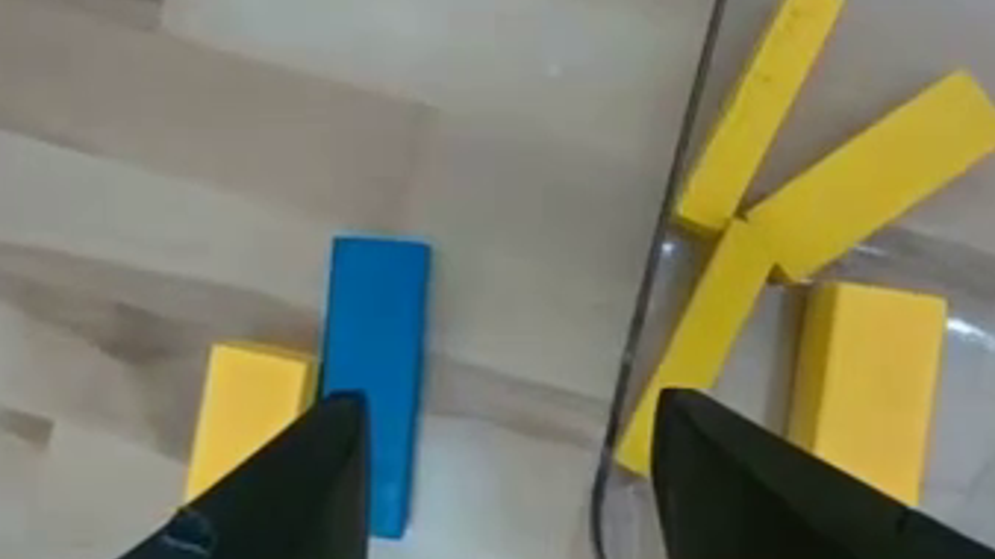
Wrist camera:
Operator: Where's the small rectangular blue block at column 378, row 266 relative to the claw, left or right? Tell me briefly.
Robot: Should be left.
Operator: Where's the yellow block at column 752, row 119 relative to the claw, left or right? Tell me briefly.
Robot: Should be right.
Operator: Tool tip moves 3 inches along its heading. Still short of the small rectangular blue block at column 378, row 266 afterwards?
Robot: yes
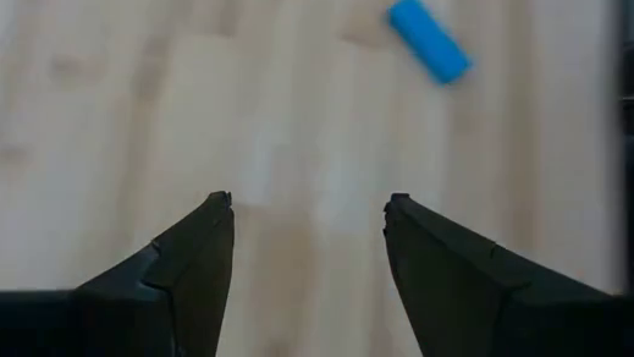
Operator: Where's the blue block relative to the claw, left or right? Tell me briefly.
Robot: Should be right.
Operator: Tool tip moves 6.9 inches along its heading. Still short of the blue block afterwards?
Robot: yes
